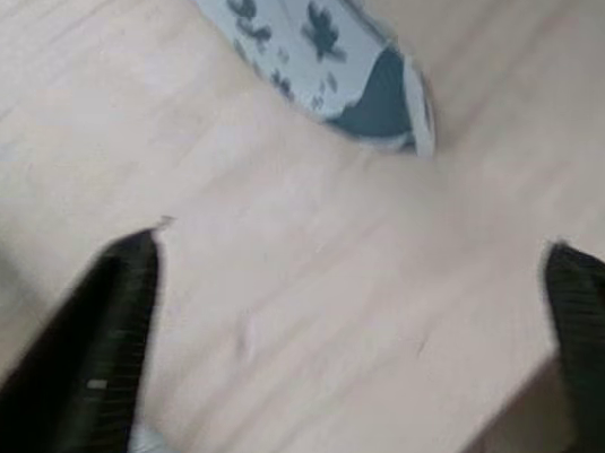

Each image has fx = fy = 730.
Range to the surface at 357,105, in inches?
9.2in
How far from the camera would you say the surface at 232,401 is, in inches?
8.3in
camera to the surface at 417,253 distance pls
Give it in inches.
8.6in
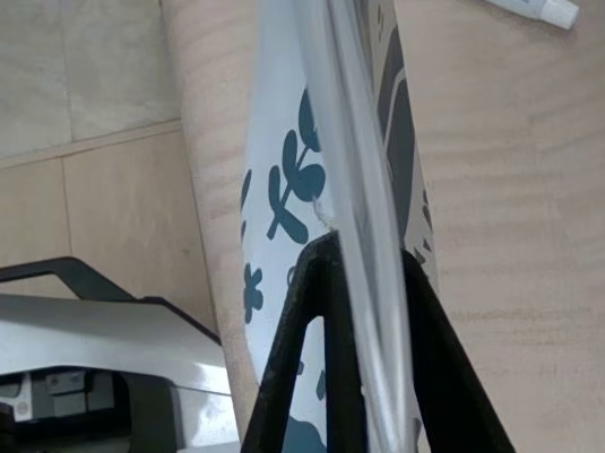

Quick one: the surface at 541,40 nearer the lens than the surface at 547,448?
No
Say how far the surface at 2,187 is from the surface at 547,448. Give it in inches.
49.0in
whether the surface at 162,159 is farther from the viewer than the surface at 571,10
Yes
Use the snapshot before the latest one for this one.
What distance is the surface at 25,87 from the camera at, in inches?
11.8in
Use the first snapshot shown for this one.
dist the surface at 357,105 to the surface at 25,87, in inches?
5.8in
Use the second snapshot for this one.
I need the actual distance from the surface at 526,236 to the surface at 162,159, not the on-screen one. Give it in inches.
42.1in
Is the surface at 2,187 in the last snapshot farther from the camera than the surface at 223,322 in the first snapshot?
Yes
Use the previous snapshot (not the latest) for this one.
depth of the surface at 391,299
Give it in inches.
8.4in
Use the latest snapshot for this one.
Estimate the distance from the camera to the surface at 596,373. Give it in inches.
9.6in
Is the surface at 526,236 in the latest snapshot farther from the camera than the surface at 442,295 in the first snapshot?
Yes
